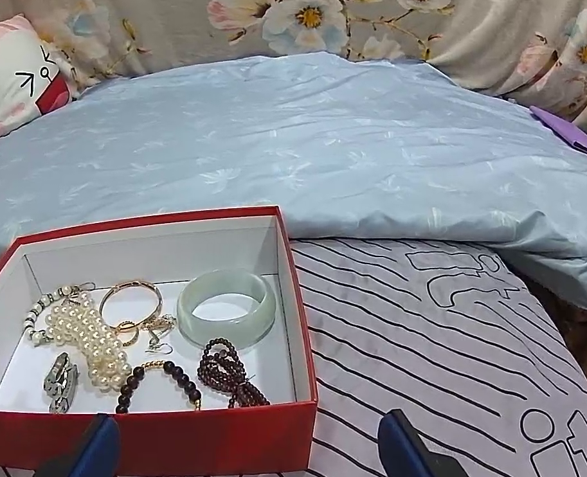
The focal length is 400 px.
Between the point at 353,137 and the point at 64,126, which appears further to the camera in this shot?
the point at 64,126

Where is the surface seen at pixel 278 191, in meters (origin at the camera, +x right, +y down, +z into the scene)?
(-0.015, -0.047, 0.400)

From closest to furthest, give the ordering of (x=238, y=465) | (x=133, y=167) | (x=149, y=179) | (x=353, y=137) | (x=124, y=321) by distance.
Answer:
1. (x=238, y=465)
2. (x=124, y=321)
3. (x=149, y=179)
4. (x=133, y=167)
5. (x=353, y=137)

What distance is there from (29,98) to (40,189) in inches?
21.90

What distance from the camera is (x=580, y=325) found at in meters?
0.41

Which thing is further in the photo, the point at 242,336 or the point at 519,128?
the point at 519,128

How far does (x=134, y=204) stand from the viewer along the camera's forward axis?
0.38m

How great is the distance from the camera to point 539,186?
1.581ft

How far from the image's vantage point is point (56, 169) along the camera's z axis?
50.0 cm

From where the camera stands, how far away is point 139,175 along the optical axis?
0.45 metres

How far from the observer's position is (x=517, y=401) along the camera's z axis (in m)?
0.22

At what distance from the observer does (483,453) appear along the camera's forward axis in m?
0.19

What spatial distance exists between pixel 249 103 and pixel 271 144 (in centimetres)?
26.3

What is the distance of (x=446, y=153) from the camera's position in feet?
1.74

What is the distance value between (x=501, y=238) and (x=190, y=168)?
1.172 ft

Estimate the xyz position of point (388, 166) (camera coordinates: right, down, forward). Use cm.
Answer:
(11.5, -9.1, 47.5)

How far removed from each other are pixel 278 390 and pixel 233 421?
0.281ft

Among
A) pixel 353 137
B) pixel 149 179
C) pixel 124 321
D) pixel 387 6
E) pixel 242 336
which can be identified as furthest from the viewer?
pixel 387 6

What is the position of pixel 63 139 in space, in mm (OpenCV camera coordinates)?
(-408, -201, 629)

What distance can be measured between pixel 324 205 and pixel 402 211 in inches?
3.04

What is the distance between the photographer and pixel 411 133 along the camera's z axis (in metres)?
0.60

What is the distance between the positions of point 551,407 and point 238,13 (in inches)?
42.22

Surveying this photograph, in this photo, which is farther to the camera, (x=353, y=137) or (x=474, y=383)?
(x=353, y=137)
